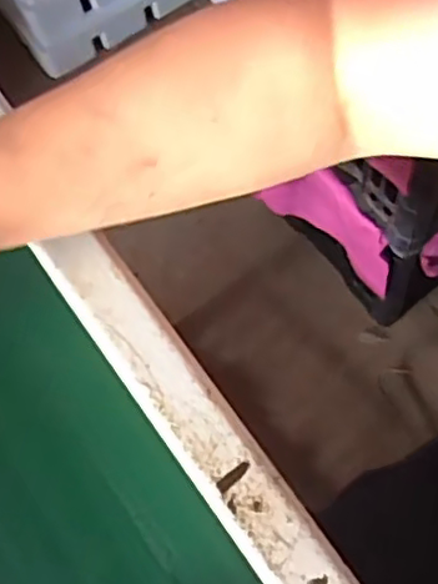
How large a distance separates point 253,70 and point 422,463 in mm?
364

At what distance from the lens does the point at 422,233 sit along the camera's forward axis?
0.736 meters

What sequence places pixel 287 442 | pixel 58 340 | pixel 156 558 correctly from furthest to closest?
pixel 287 442
pixel 58 340
pixel 156 558

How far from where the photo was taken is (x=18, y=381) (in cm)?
42.1

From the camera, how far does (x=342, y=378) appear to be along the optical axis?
94.5 cm

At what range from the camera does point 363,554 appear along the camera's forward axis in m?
0.534

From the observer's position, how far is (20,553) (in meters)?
0.383

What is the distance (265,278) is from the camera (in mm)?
996

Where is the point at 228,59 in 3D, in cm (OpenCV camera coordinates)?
(0.5, -9.6, 32.3)

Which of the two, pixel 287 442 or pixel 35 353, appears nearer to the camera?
pixel 35 353

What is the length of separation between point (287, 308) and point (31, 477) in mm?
621

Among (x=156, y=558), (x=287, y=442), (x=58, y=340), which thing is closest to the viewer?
(x=156, y=558)

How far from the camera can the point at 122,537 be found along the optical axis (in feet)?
1.245

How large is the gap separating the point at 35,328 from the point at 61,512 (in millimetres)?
102

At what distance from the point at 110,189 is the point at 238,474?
14.0 centimetres

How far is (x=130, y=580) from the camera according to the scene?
37.1 centimetres

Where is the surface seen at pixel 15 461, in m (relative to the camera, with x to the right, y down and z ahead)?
(-0.108, 0.092, 0.405)

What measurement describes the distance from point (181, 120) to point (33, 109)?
60mm

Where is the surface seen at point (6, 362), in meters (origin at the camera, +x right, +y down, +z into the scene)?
(-0.116, 0.040, 0.424)

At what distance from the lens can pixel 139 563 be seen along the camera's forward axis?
14.75 inches

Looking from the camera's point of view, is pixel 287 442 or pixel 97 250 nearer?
pixel 97 250

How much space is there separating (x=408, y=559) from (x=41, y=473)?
0.957 ft

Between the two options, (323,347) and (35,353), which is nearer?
(35,353)
